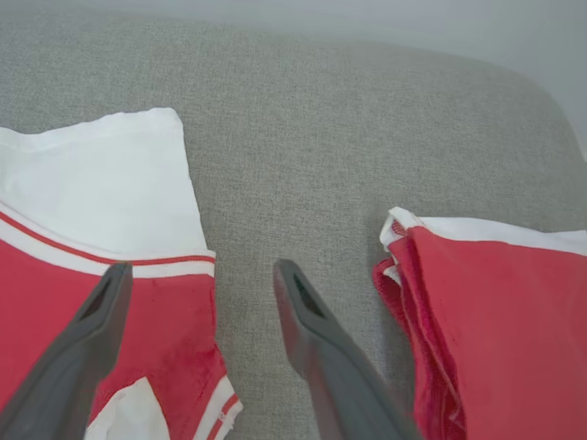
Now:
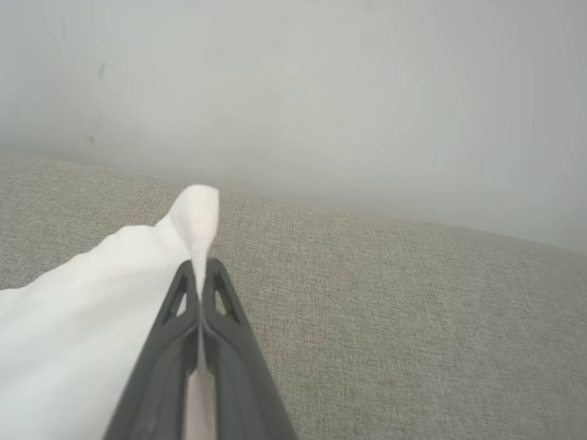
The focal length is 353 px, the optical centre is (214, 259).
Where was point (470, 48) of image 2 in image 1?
out of view
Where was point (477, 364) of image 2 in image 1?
[373, 139]
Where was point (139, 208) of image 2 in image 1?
[116, 36]
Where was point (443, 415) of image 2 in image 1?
[340, 169]
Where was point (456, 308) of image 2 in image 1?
[367, 103]
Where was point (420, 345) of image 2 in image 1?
[333, 127]
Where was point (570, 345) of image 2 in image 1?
[452, 128]
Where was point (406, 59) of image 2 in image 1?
out of view
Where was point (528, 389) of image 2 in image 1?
[408, 154]
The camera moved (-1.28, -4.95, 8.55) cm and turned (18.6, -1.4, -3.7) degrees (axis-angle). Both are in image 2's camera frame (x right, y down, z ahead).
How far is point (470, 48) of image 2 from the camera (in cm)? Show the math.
In image 1: out of view, so can't triangulate
Estimated depth ~ 28.9 cm
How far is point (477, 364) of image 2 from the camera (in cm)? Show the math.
In image 1: (373, 139)
Lens distortion: small
With the camera's turn undone = (373, 139) rotated by (-18.6, 1.4, 3.7) degrees = (379, 267)
Parallax in x = 379 - 477 = -98 px
Pixels from centre = 379 - 214 = 165 px
Depth = (focal length * move right - pixels from centre * move ahead) / parallax = (353 * (-1.28) - 165 * 8.55) / (-98) = (-451.84 - 1410.75) / (-98) = -1862.59 / (-98) = 19.0 cm
